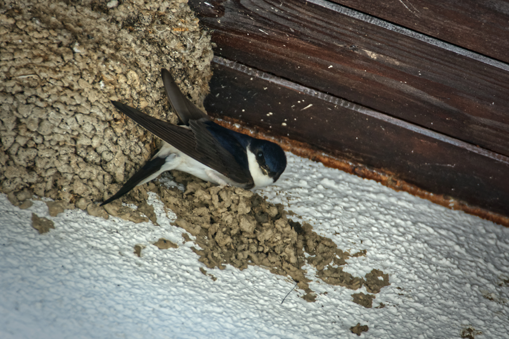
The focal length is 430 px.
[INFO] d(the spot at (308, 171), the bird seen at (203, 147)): 9.1 cm.
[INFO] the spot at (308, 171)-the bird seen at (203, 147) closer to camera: The bird seen at (203, 147).
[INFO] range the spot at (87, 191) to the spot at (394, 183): 21.9 cm.
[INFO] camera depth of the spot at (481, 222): 33.2 cm.
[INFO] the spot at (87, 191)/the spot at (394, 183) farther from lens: The spot at (394, 183).
